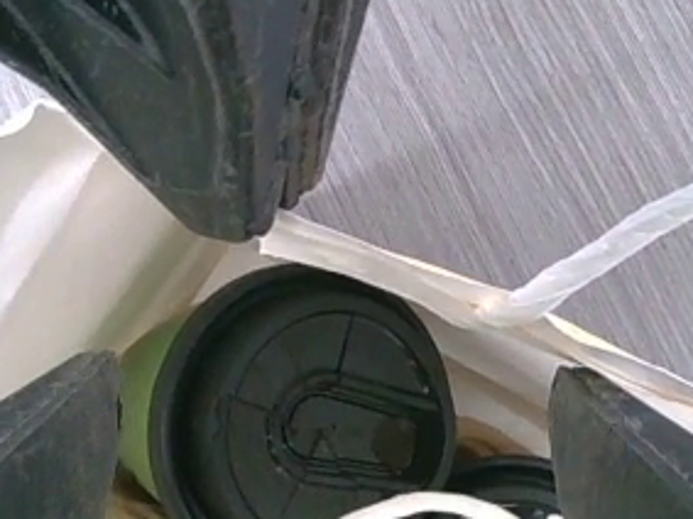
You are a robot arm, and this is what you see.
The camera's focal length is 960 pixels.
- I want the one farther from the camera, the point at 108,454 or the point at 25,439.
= point at 108,454
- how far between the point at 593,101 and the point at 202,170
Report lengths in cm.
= 33.9
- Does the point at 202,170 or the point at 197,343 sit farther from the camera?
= point at 197,343
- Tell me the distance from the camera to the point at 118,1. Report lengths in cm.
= 8.9
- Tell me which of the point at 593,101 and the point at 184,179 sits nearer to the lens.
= point at 184,179
